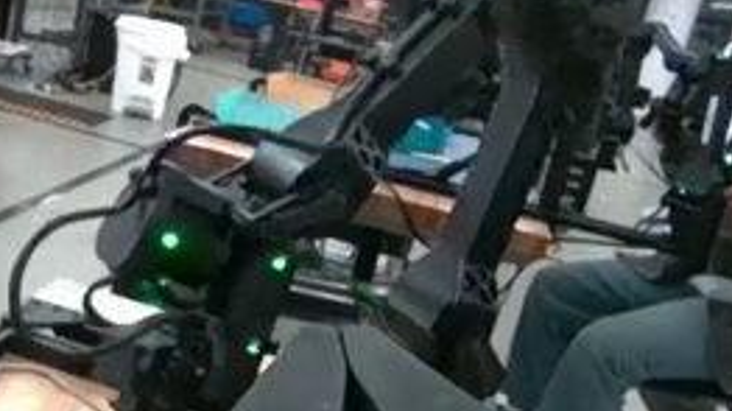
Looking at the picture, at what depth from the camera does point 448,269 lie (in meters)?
0.716

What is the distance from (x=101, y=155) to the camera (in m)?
4.803

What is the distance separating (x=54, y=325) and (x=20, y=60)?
521.9 cm

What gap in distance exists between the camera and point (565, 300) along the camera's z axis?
223.8cm

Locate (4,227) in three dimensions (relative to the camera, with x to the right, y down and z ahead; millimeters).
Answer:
(-1457, 90, 3492)

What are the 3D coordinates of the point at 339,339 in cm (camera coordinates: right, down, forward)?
(-0.3, 1.5, 10.1)

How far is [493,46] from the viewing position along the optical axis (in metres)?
0.667

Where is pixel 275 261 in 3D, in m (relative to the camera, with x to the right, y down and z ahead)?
(-0.063, 0.038, 0.606)

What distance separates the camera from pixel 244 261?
1.970 ft

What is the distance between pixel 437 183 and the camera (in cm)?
191.2

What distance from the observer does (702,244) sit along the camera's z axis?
2109mm

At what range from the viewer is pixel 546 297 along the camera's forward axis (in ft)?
7.406

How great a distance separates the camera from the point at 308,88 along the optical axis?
94.37 inches
